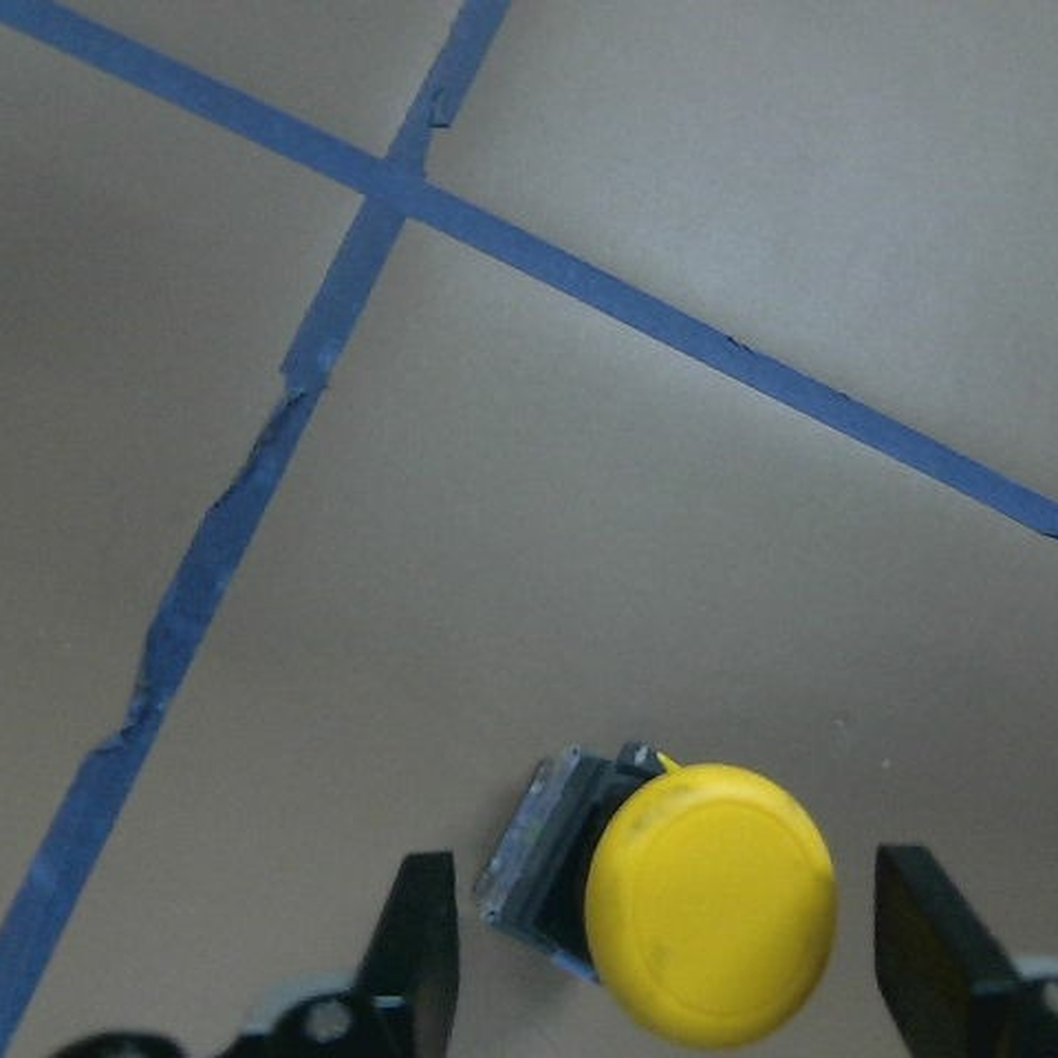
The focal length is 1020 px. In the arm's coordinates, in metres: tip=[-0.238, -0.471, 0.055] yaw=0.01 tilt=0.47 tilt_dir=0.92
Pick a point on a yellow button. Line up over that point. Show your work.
Yellow button: at (710, 882)
Where the gripper would land: (662, 901)
Error right in the picture ≈ 0.000 m
Error up in the picture ≈ 0.004 m
Picture right, in the arm's axes = (cos(yaw), sin(yaw)) = (cos(0.01), sin(0.01)) = (1.000, 0.010)
Picture up, in the arm's axes = (-sin(yaw), cos(yaw)) = (-0.010, 1.000)
Move = error right · picture right + error up · picture up = 0.000 · (1.000, 0.010) + 0.004 · (-0.010, 1.000) = (0.000, 0.004) m
Target = tip + move = (-0.238, -0.471) + (0.000, 0.004) = (-0.238, -0.467) m
Distance to move = √(0.000² + 0.004²) = 0.004 m
Already lined up (within 0.02 m)? 0.004 < 0.02, so yes
